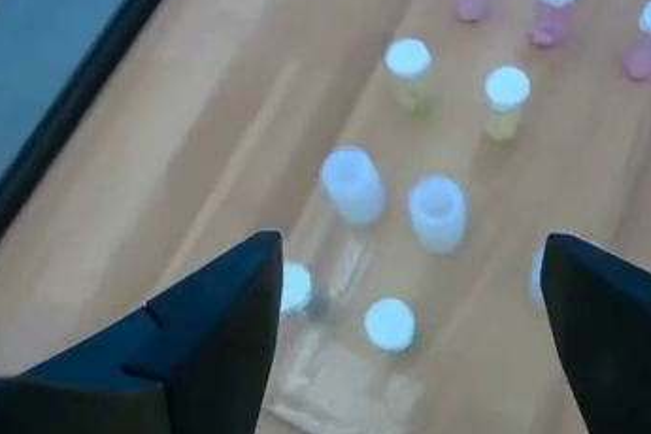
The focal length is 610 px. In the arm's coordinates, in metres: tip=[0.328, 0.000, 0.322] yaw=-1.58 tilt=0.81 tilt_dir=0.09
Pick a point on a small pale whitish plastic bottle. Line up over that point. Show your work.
Small pale whitish plastic bottle: pixel (408, 57)
Spot straight below the gripper: (424, 406)
Offset right in the image: about -0.001 m
Offset up in the image: about 0.201 m
Image right, in the arm's axes = (cos(yaw), sin(yaw)) = (cos(-1.58), sin(-1.58)) = (-0.009, -1.000)
Image up, in the arm's axes = (-sin(yaw), cos(yaw)) = (1.000, -0.009)
Move = offset right * image right + offset up * image up = -0.001 * (-0.009, -1.000) + 0.201 * (1.000, -0.009) = (0.201, -0.001) m
Target = tip + move = (0.328, 0.000) + (0.201, -0.001) = (0.529, -0.001) m
Distance to move = sqrt(0.201^2 + (-0.001)^2) = 0.201 m
Lined up already (within 0.02 m)? 0.201 >= 0.02, so no
